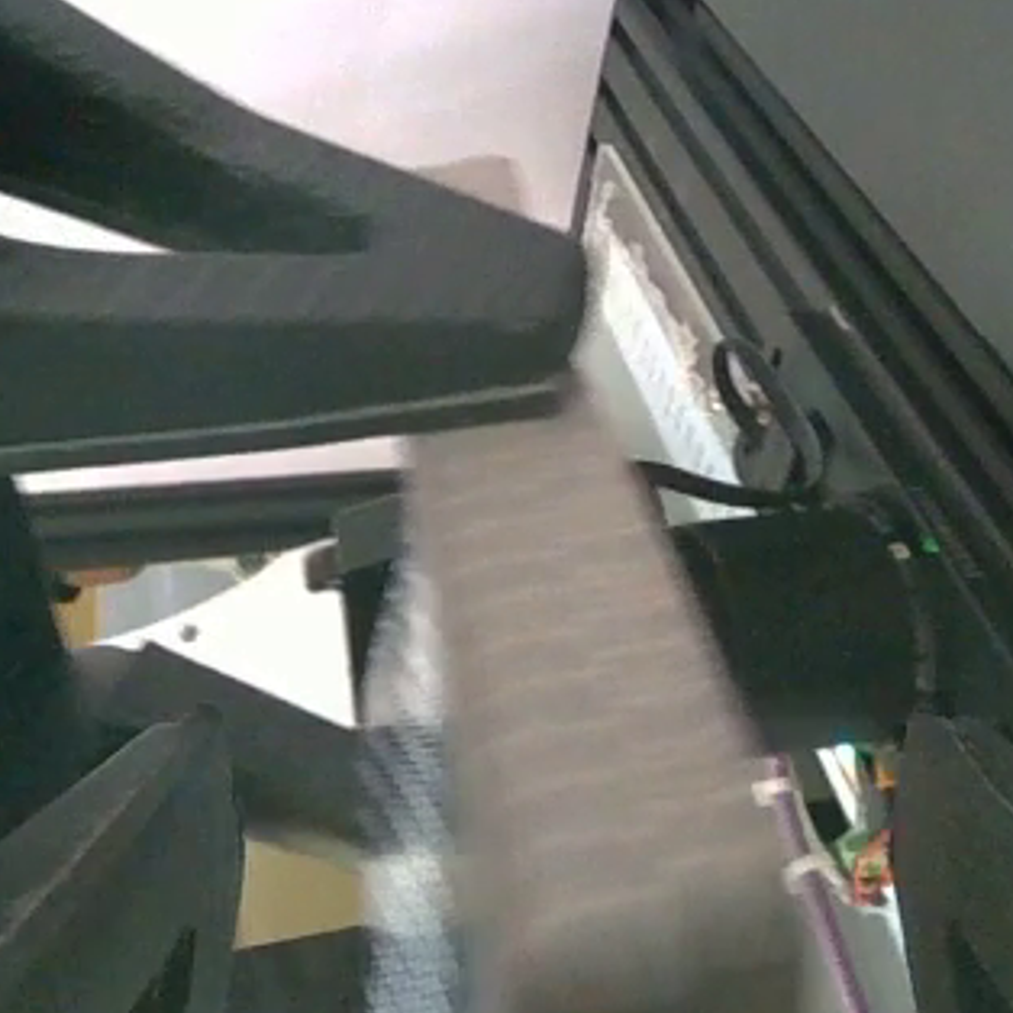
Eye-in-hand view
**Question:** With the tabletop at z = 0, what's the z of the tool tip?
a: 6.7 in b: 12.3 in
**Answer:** a

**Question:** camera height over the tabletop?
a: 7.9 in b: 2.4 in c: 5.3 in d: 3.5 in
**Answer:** a

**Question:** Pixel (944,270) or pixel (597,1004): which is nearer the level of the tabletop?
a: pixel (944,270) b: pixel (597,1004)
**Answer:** a

